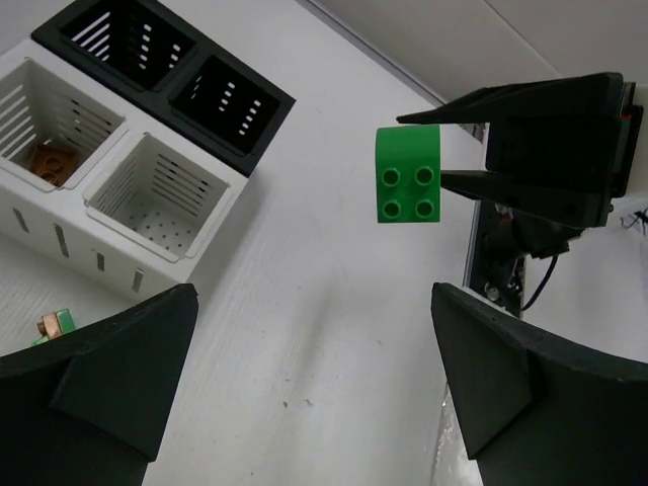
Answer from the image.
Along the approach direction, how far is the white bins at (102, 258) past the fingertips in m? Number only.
0.103
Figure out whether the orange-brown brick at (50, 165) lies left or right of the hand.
left
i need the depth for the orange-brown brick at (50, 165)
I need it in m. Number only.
0.356
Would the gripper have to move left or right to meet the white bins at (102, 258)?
left
